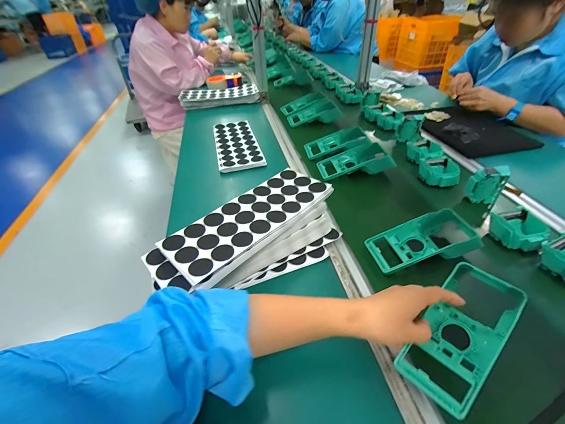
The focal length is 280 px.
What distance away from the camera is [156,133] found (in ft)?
5.224

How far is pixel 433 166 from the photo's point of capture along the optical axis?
0.702m

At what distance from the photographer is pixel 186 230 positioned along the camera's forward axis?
18.03 inches

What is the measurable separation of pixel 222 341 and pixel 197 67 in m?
1.399

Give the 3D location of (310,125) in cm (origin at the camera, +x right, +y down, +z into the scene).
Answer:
(9.9, -31.1, 100.4)

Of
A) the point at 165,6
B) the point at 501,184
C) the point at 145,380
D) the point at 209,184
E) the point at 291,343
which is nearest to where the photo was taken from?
the point at 145,380

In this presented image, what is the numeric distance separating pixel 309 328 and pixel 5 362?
9.92 inches

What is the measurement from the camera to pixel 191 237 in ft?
1.461

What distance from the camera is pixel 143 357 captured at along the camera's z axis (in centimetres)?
23.8

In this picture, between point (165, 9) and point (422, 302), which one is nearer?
point (422, 302)

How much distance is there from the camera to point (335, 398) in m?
0.380

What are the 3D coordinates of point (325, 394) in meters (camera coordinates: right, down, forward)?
(0.059, 0.252, 0.386)

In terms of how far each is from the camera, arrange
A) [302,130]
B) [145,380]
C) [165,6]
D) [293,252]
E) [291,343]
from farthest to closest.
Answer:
[165,6]
[302,130]
[293,252]
[291,343]
[145,380]

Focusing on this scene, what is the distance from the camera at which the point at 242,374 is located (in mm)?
291

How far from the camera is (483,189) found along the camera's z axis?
1.977ft

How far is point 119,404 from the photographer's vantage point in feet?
0.685

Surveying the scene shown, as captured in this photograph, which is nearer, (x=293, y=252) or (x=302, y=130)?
(x=293, y=252)

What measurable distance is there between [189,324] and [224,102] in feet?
3.438

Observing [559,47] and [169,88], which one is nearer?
[559,47]

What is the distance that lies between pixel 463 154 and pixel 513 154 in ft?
0.445

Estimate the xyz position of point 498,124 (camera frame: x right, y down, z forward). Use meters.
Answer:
(0.691, -0.279, 0.893)

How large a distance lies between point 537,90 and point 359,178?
66.1 cm

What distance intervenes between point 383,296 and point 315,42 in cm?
210.1
